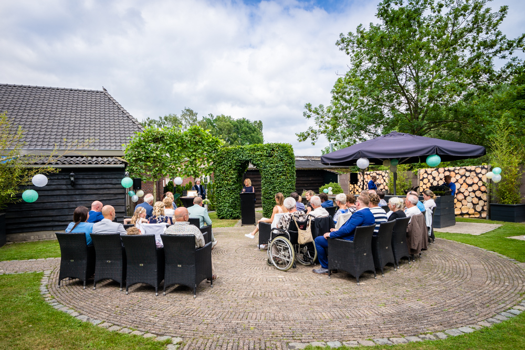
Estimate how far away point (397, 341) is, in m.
2.857
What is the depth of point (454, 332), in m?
3.000
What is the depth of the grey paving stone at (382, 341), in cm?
284.4
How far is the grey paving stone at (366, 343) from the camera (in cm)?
282.6
